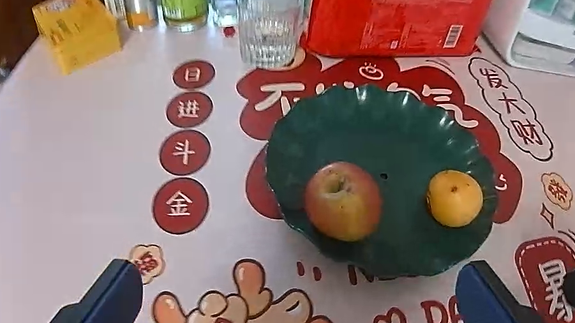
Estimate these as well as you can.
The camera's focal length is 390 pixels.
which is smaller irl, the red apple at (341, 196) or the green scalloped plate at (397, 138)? the red apple
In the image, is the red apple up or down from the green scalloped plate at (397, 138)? down
